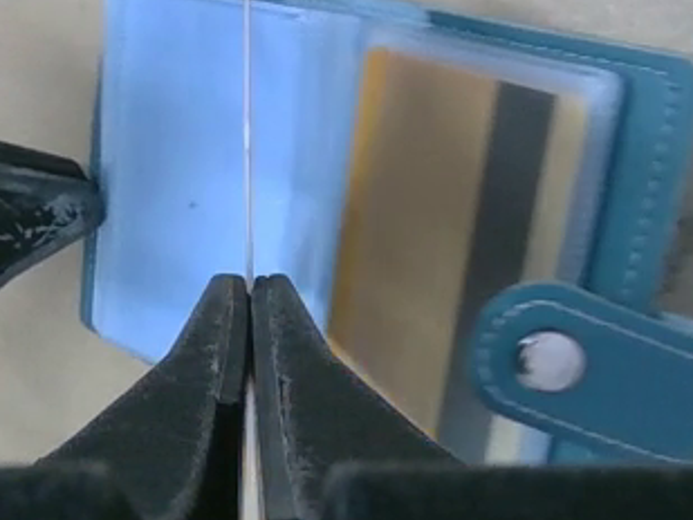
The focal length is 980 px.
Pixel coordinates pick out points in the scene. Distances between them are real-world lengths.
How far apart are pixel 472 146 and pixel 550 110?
0.017m

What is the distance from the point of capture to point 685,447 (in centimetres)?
15.9

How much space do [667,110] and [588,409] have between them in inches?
1.95

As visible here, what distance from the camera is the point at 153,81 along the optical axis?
0.742ft

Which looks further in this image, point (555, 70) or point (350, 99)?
point (350, 99)

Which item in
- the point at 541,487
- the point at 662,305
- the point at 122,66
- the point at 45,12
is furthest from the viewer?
the point at 45,12

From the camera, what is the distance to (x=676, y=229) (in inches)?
7.00

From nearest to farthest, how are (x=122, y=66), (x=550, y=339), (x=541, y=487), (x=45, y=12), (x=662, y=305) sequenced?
(x=541, y=487)
(x=550, y=339)
(x=662, y=305)
(x=122, y=66)
(x=45, y=12)

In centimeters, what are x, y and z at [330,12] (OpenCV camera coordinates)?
(-0.3, -5.1, 19.6)

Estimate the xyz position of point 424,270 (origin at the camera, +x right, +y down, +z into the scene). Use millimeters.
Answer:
(15, 2, 190)

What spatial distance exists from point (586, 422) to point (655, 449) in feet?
0.037

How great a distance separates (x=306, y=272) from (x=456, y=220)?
1.59 inches

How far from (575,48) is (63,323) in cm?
17.7

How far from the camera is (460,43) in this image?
17.9 centimetres

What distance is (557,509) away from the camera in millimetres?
34

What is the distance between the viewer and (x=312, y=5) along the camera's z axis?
19.9cm

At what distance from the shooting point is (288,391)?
0.096 metres

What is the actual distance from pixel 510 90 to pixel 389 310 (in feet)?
0.167

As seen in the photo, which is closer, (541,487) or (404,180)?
(541,487)

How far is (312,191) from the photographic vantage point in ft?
0.673

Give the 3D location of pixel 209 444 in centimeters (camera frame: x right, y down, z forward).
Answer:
(-1.2, 1.6, 8.3)

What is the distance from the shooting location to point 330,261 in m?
0.205
